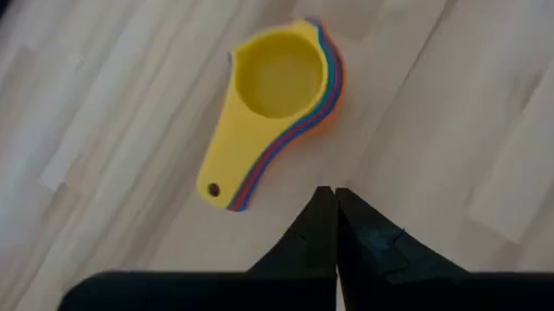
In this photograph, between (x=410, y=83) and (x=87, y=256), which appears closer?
(x=410, y=83)

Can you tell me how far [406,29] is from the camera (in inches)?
11.10

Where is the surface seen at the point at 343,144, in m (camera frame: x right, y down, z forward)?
(0.055, -0.009, 0.287)

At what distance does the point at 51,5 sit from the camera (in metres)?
0.37

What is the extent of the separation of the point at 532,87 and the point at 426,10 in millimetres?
104

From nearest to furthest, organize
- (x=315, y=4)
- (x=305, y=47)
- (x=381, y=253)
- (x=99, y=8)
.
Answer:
(x=381, y=253) → (x=305, y=47) → (x=315, y=4) → (x=99, y=8)

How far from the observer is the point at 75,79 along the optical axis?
1.156 ft

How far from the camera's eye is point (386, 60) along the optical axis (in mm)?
284

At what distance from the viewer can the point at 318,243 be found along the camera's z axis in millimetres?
70

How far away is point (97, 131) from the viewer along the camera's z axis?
0.34m

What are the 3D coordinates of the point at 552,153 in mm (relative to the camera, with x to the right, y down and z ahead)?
(209, -1, 249)

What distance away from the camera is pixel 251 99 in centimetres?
24.2

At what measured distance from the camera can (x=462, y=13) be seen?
0.893 ft

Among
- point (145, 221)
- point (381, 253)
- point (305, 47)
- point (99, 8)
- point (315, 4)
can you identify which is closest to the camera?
point (381, 253)

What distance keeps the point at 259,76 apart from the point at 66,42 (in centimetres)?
23.1

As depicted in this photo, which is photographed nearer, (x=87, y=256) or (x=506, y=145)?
(x=506, y=145)

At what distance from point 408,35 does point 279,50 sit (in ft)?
0.39

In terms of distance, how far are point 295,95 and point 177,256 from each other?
17.7 centimetres

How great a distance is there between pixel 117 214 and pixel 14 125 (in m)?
0.14

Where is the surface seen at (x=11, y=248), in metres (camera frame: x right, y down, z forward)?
(-0.249, 0.088, 0.354)

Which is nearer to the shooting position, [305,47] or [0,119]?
[305,47]

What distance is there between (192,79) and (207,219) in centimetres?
12.5

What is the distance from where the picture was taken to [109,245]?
0.33m
